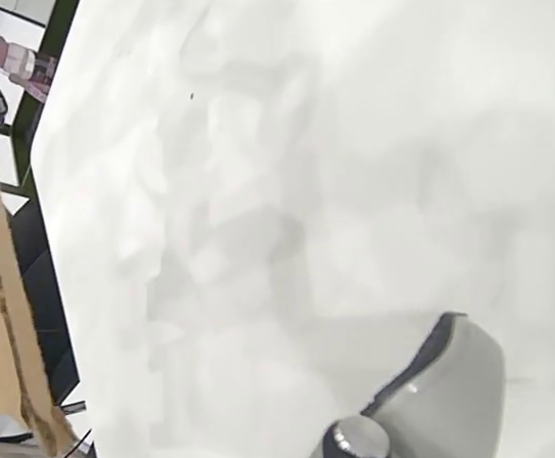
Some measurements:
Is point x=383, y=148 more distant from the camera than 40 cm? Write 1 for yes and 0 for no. 0
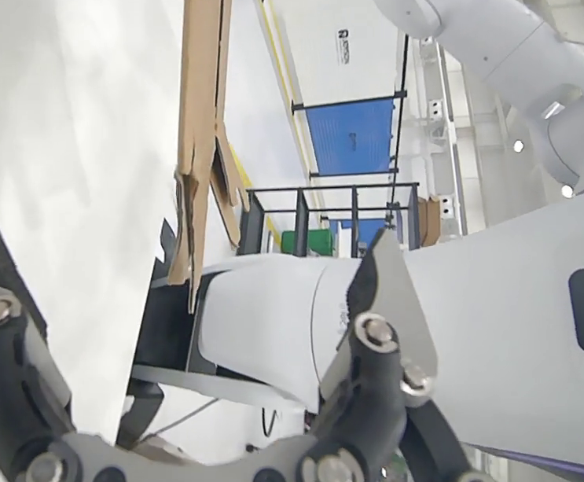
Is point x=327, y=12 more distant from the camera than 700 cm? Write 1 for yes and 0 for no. 0
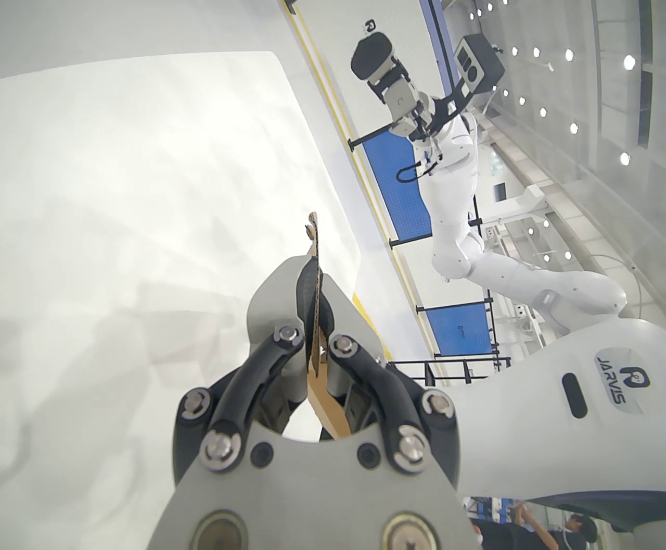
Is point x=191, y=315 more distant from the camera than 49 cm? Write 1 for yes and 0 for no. 0
